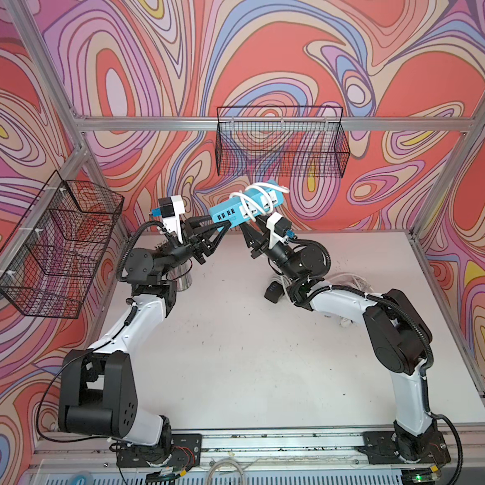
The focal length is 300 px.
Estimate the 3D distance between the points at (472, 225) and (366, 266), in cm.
34.4
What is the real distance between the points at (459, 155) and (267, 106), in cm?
63.7
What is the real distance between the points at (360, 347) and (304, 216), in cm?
53.8
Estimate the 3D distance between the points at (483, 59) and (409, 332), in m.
0.774
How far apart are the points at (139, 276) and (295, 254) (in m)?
0.328
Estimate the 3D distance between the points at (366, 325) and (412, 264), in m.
0.717
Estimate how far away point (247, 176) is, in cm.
107.7
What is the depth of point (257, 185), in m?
0.634
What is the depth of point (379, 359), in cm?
57.7
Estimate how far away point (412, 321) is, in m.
0.560
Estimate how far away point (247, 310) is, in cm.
100.1
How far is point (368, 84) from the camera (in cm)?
85.8
